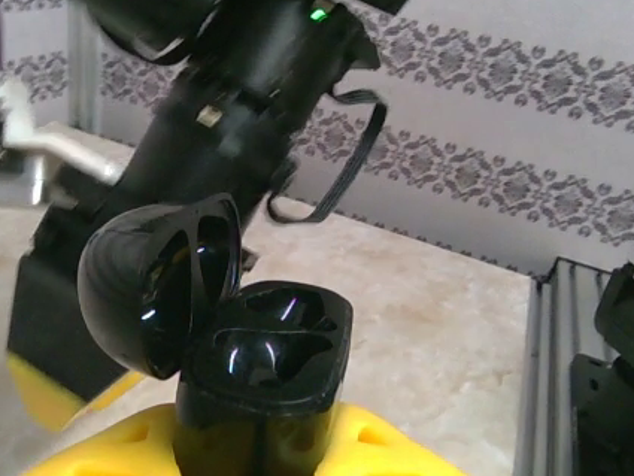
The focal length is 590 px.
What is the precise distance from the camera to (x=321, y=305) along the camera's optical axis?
0.10 m

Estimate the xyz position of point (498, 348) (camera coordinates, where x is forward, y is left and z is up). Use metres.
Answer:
(0.576, -0.169, -0.104)

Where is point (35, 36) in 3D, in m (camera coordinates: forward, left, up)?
(0.790, 0.401, 0.288)

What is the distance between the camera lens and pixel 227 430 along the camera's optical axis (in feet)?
0.23

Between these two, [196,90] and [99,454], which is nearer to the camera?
[99,454]

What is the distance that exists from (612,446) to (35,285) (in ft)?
1.44

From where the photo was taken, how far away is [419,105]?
754mm

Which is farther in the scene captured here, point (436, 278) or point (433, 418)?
point (436, 278)

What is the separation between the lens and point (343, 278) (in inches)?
24.84

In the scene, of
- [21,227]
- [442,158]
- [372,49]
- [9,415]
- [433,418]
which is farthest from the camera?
[442,158]

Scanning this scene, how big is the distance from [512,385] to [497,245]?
0.959ft

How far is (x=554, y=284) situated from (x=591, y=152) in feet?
0.52

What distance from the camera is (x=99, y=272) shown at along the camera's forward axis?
7.3 centimetres

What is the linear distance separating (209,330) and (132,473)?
2.1 cm

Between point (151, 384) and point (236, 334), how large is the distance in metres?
0.39

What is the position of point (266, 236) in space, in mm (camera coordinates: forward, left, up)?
(680, 60, 2)

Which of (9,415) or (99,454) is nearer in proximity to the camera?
(99,454)

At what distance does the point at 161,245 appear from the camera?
75 mm

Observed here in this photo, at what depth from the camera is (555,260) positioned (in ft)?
2.54

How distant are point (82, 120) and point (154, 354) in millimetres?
938

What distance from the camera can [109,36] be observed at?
0.22 m

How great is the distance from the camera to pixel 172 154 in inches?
8.56

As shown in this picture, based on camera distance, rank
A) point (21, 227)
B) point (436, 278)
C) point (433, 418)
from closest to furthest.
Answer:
1. point (433, 418)
2. point (21, 227)
3. point (436, 278)
